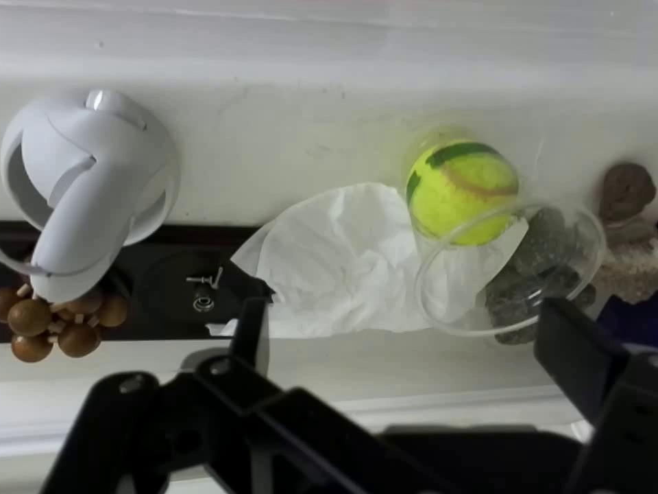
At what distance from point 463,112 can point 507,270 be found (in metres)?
0.145

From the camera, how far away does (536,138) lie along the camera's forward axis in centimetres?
33.2

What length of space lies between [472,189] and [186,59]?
0.168 meters

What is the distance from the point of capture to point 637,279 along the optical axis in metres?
0.381

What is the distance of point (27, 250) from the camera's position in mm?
316

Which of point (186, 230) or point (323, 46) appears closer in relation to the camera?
point (323, 46)

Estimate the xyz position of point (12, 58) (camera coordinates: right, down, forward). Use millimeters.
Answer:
(-161, -96, 251)

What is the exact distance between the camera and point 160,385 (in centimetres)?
10.8

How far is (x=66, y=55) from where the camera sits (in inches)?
10.03

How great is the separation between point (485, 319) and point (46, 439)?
37.3 centimetres

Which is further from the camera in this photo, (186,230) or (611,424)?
(186,230)

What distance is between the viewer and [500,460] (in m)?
0.089

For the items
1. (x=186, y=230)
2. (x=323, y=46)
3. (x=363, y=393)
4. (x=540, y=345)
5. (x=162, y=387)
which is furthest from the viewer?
(x=363, y=393)

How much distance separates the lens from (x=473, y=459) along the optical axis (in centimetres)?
8.9

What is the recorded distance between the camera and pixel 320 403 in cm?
9.5

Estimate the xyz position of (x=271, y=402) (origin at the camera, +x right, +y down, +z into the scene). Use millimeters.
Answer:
(-11, 30, 95)

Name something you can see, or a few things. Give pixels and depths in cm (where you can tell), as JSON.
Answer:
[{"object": "clear cup", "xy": [545, 265]}, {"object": "tennis ball", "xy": [465, 189], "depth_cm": 27.5}, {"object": "crumpled white tissue", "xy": [342, 261], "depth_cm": 35.9}, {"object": "dark tray", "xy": [164, 302], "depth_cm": 36.9}]

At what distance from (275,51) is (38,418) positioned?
34.0 centimetres
